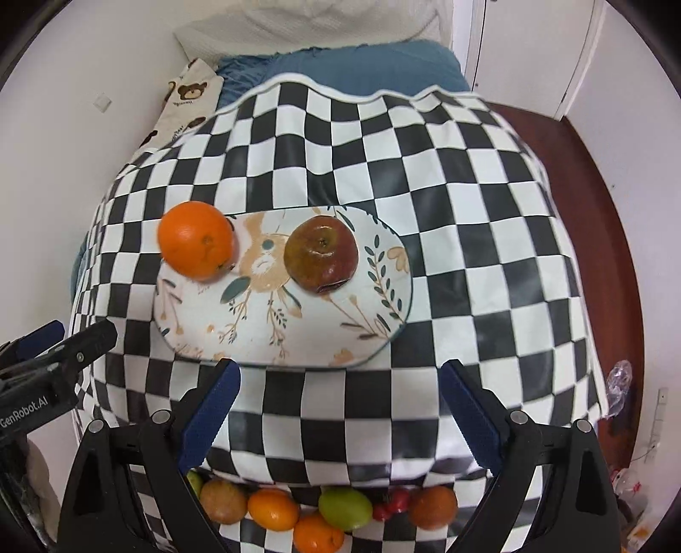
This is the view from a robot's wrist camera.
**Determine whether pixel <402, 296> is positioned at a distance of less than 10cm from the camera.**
no

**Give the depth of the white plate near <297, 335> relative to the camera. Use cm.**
The range from the camera to the white plate near <297, 335> is 23.7cm.

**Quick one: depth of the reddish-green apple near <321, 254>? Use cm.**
The reddish-green apple near <321, 254> is at a depth of 20.8cm.

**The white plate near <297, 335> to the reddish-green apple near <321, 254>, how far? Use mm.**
The direct distance between the white plate near <297, 335> and the reddish-green apple near <321, 254> works out to 81mm.

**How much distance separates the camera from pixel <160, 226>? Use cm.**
Looking through the camera, pixel <160, 226> is about 21.1cm away.

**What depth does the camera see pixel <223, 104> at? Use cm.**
The z-distance from the camera to pixel <223, 104> is 91.2cm.

